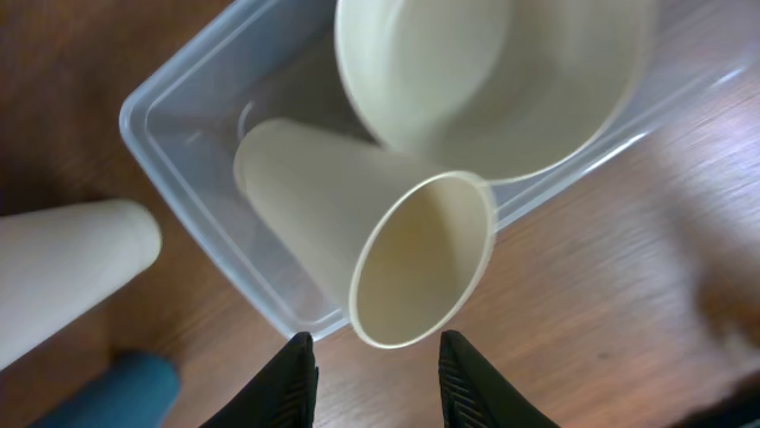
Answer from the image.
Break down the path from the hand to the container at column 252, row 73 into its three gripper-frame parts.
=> 10.1 cm to the left / 3.9 cm up / 25.1 cm forward
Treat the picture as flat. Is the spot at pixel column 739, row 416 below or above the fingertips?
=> below
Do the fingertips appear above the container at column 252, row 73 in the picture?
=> no
